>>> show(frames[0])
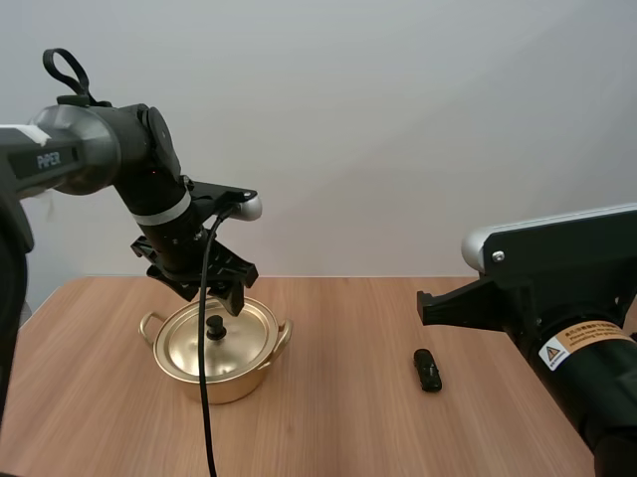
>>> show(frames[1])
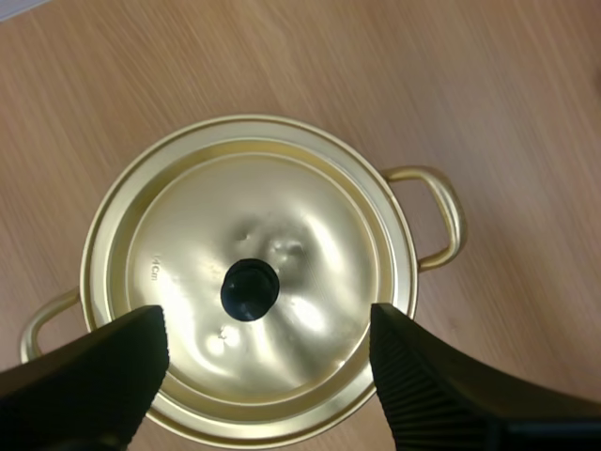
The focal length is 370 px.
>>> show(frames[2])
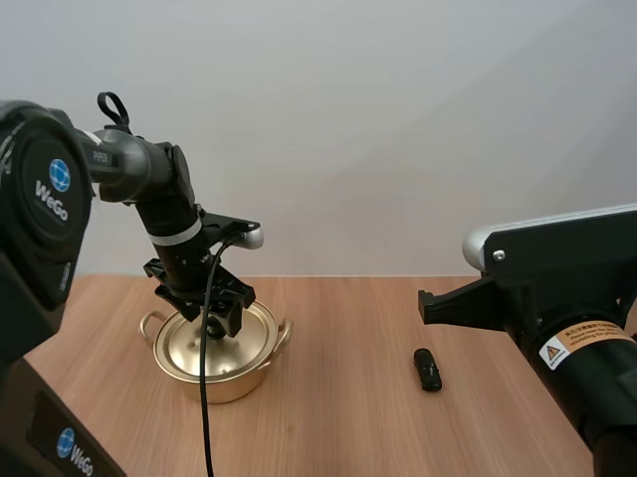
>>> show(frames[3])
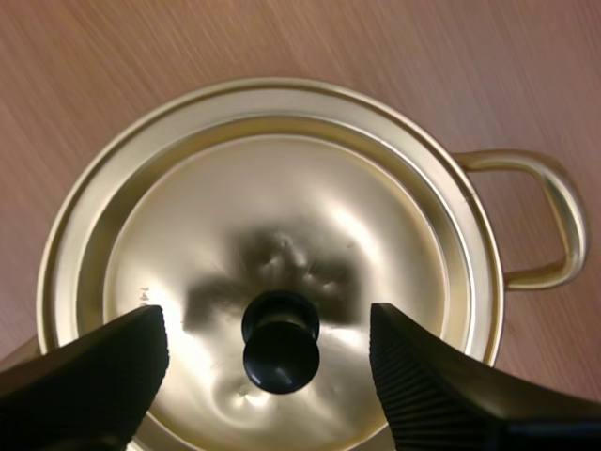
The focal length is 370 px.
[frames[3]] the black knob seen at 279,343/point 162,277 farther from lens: Point 162,277.
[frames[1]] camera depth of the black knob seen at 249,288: 16.0 centimeters.
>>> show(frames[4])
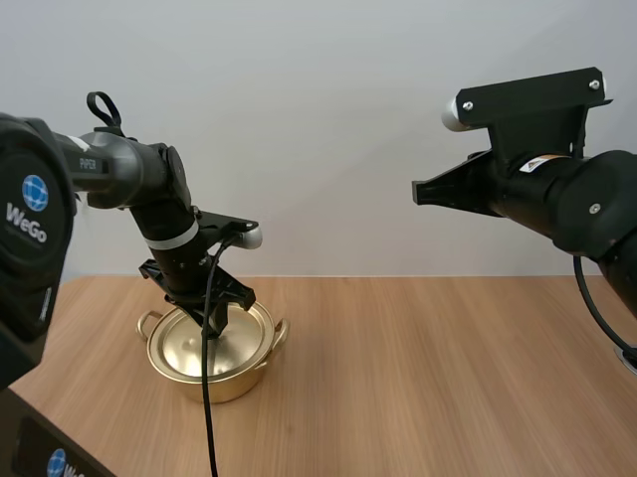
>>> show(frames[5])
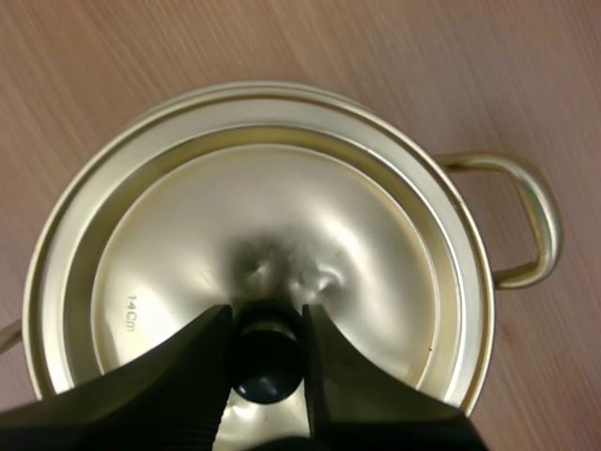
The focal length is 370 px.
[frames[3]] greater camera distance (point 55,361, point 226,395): Point 226,395.
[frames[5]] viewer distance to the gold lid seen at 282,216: 13.9 centimeters.
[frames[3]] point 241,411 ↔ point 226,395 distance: 0.9 centimeters.
